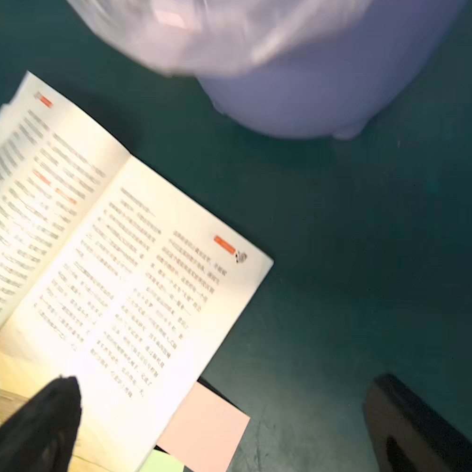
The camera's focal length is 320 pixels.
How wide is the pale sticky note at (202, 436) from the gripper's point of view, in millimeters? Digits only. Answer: 53
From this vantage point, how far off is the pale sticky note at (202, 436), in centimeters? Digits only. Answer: 24.6
